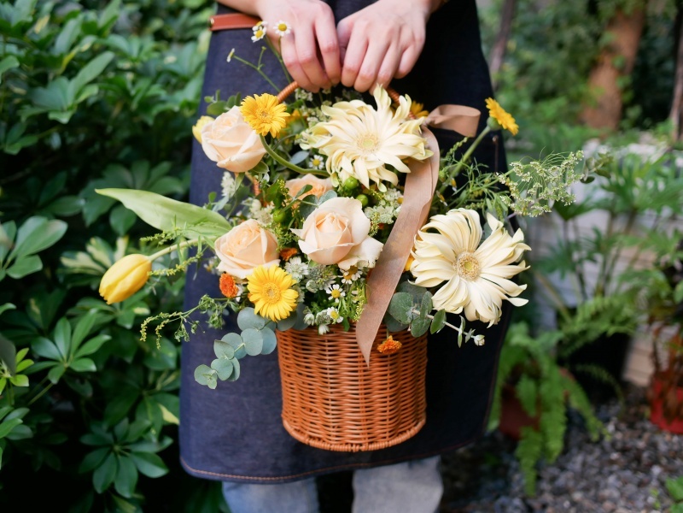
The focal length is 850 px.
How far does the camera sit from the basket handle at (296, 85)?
About 38 in.

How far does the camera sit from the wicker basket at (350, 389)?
About 35 in.

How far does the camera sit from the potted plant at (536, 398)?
About 69 in.

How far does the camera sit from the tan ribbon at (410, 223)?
About 35 in.

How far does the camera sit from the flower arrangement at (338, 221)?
About 33 in.

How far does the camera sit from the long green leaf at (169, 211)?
About 36 in.

